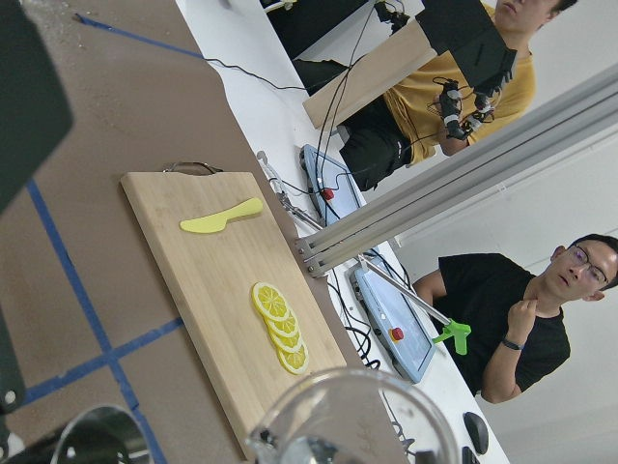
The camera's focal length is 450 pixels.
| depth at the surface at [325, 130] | 1.38 m |
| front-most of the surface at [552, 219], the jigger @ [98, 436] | the jigger @ [98, 436] |
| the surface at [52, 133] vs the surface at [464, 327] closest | the surface at [52, 133] |
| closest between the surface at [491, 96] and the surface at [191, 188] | the surface at [191, 188] |
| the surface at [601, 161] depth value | 2.16 m |
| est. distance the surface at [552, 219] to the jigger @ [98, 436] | 2.51 m |
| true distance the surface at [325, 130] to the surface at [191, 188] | 0.88 m |
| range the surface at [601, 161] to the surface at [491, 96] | 1.35 m |
